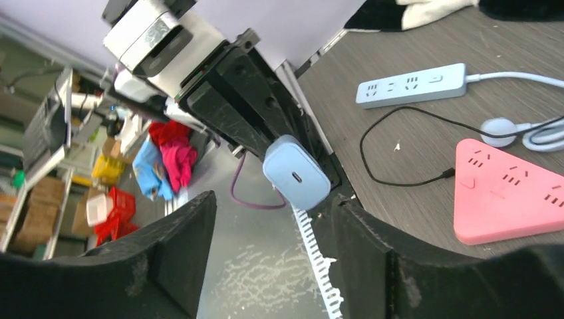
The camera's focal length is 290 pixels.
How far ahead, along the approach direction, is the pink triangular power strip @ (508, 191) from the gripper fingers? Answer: 10.0 cm
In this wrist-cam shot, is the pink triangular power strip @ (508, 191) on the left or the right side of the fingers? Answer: right
